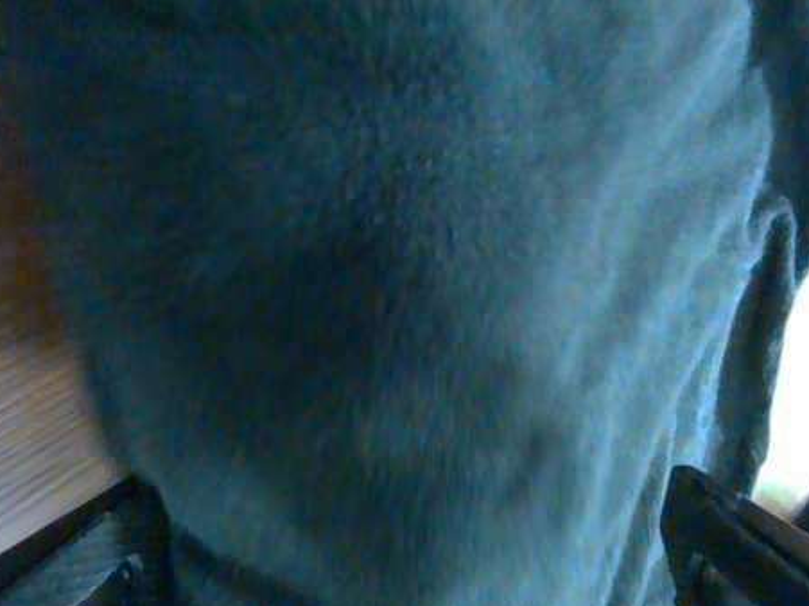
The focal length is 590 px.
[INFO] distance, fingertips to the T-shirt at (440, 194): 2.2 inches
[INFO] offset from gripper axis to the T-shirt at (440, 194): 0.2 inches right / 1.6 inches up
